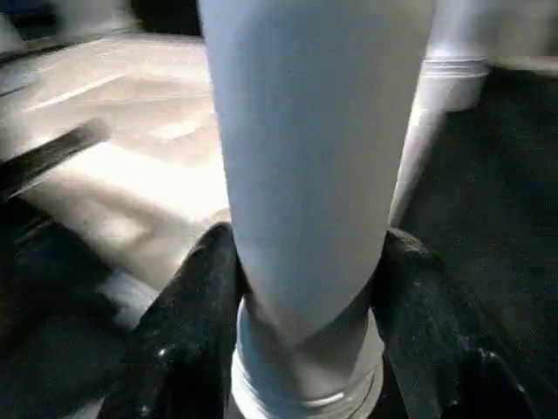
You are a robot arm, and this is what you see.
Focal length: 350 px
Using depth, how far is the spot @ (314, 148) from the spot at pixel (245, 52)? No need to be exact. Around 22mm
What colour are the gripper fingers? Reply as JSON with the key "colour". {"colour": "black"}
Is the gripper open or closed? The gripper's fingers are apart, on either side of the pale cylinder.
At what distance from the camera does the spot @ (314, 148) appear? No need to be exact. Around 68mm
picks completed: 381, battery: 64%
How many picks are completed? 381 picks have been completed.
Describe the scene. A smooth, pale cylindrical object with a ridged, wider rim at its lower end fills the middle of the view, with a dark finger on either side. Behind it is a blurry, brightly lit pale surface on the left and a dark area on the right. Another pale object with a ridged band is partly visible at the upper right.
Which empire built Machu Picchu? The Inca Empire built Machu Picchu.
